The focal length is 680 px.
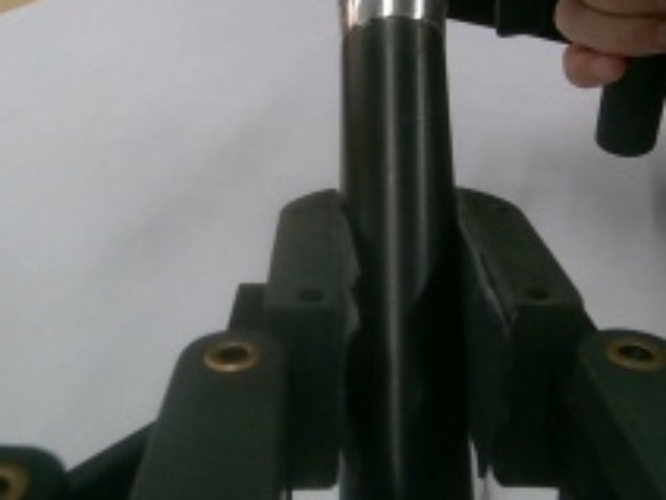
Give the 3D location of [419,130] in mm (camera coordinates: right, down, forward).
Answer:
(11, -15, 87)

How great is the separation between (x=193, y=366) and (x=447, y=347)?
3.3 cm

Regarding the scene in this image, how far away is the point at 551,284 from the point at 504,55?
18.12 inches

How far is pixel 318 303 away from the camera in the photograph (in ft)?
0.24

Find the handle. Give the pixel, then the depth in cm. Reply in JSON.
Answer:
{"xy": [394, 218], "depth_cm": 8.7}

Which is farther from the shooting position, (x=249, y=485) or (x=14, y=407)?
(x=14, y=407)

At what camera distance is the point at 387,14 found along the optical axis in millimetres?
89

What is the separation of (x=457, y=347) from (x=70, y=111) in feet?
1.11

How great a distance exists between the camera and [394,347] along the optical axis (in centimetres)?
8.4

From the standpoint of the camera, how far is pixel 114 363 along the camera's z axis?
0.779 feet

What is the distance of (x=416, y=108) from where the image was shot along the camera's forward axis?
0.09m

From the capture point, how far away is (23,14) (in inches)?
18.62

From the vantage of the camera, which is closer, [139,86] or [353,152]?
[353,152]

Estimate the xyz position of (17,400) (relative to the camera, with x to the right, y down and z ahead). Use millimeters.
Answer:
(-101, 48, 221)

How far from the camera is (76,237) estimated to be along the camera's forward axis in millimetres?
289

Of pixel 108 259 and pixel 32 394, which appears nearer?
pixel 32 394

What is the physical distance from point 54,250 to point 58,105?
0.13 metres

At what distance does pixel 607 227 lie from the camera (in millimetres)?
335
